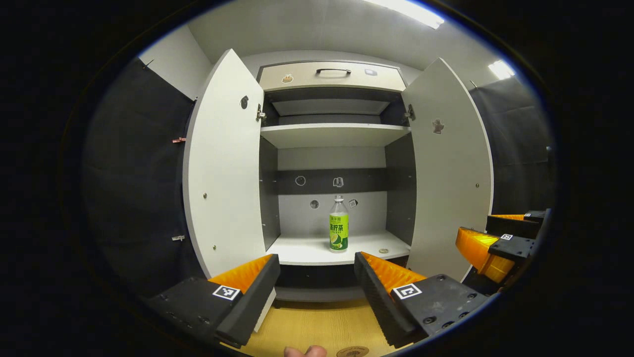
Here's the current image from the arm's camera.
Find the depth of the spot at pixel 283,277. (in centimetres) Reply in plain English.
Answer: The spot at pixel 283,277 sits 55.2 centimetres from the camera.
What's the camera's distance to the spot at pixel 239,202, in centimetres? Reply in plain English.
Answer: In this image, the depth of the spot at pixel 239,202 is roughly 31.1 centimetres.
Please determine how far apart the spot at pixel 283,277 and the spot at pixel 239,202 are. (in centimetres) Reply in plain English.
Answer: The direct distance between the spot at pixel 283,277 and the spot at pixel 239,202 works out to 48.2 centimetres.
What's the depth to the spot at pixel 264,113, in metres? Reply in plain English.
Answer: From where the picture was taken, the spot at pixel 264,113 is about 0.428 metres away.
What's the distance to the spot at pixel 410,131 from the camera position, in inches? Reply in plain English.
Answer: The estimated depth of the spot at pixel 410,131 from the camera is 16.7 inches.
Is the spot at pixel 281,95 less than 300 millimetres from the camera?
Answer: no
